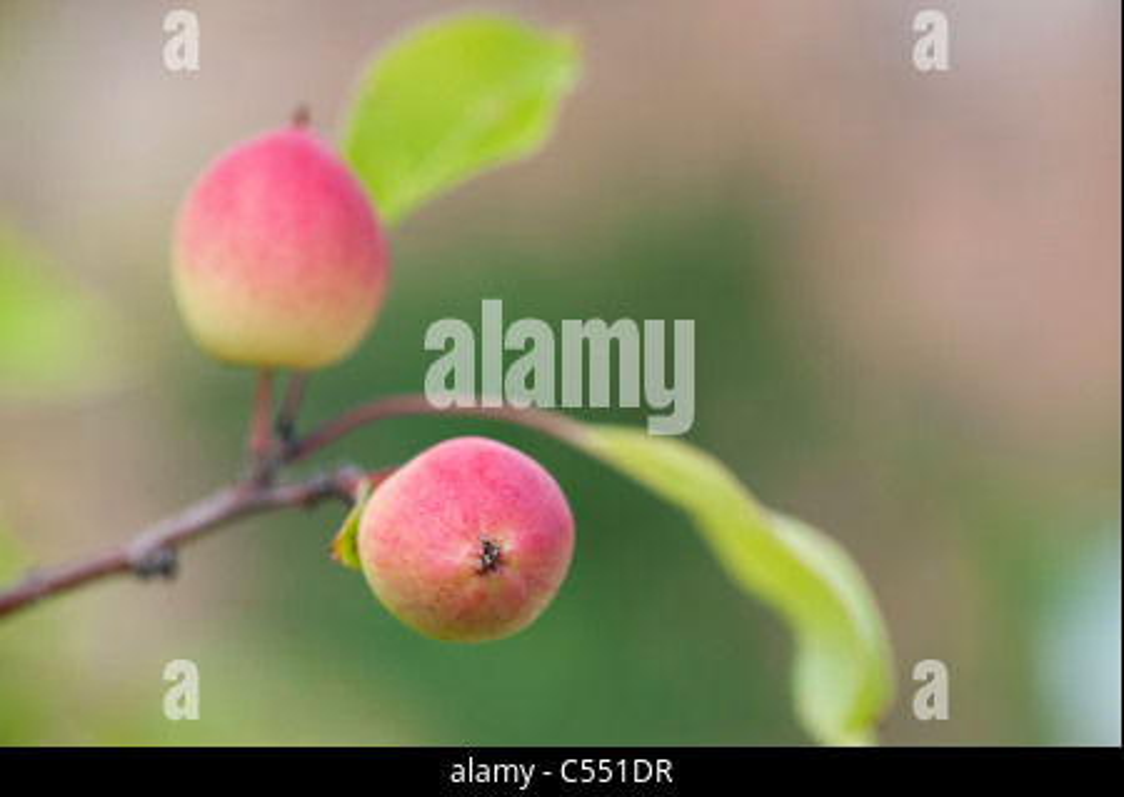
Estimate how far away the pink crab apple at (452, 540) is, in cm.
43.6
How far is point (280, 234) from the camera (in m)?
0.471
